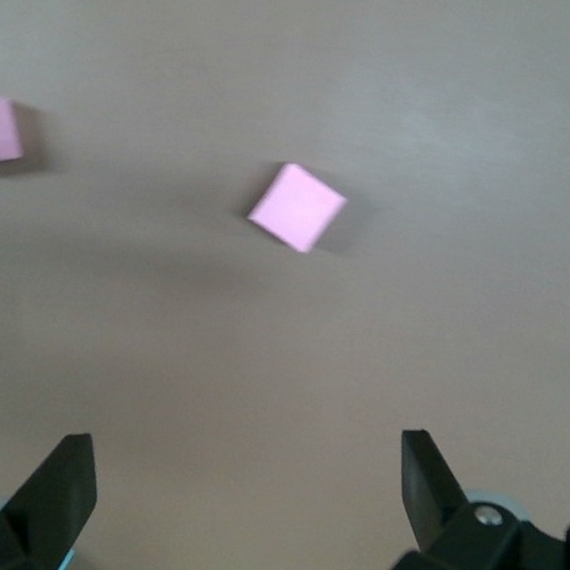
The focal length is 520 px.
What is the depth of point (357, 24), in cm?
50.2
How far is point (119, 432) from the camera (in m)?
0.592
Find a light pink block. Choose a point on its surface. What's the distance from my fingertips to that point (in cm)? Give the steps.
Where the fingertips would meet: pixel (249, 438), depth ≈ 16.4 cm
Light pink block: pixel (297, 208), depth ≈ 47.8 cm
Forward = object depth - fingertip depth = 47.8 - 16.4 = 31.4 cm
Right of the fingertips ≈ 2.3 cm
Down from the fingertips ≈ -9.6 cm
Distance = sqrt(forward^2 + right^2 + down^2) = sqrt(31.4^2 + 2.3^2 + (-9.6)^2) = 32.9 cm
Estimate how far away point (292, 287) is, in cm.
55.2
